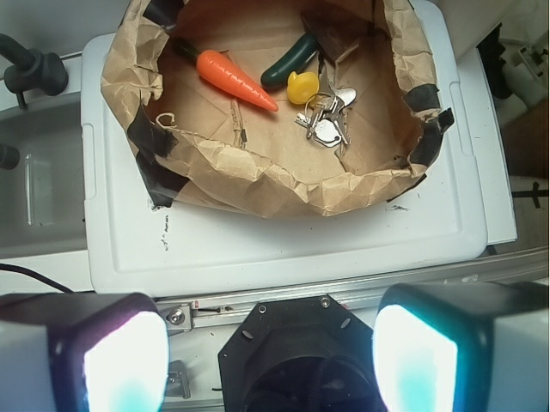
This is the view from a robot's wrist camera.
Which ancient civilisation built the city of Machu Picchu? The Inca
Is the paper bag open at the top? Yes, it's open.
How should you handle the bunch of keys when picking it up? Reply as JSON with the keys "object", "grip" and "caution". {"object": "keys", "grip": "pinch the bunch firmly from above", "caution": "lift slowly so that loose keys don't snag on the paper"}
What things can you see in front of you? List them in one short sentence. I can see a paper bag holding an orange carrot, a dark green cucumber-shaped object, a small yellow object and some keys, all on a white lid.
I need the actual distance from the small yellow duck at x=303, y=87 to the carrot at x=235, y=79, not the on-screen one. Answer in a sentence. The 3D distance between the small yellow duck at x=303, y=87 and the carrot at x=235, y=79 comes to 6.9 cm.
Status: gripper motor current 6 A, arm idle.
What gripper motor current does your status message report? The gripper motor current is 6 A.
